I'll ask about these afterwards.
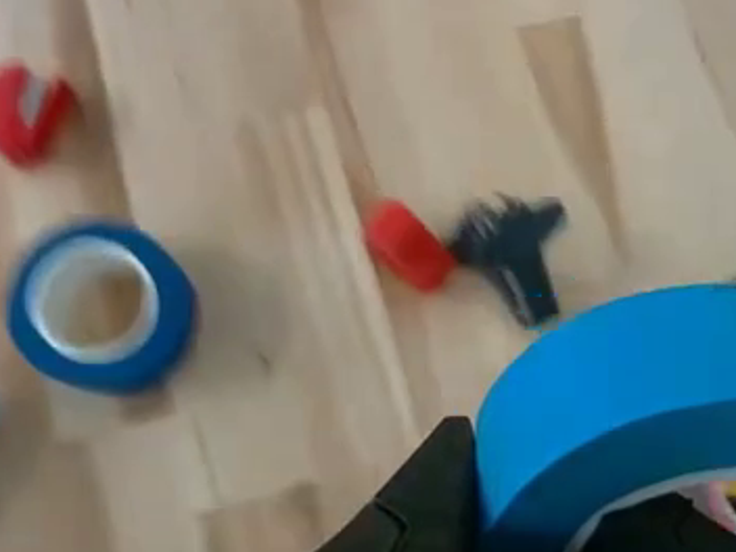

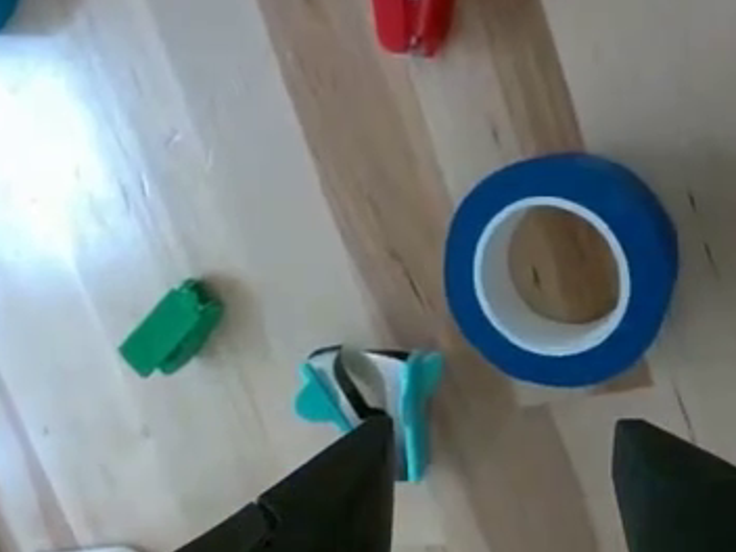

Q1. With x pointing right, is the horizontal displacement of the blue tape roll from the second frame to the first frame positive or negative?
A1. Negative

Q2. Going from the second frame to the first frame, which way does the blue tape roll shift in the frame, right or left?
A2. Left

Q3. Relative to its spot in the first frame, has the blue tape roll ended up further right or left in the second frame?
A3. Right

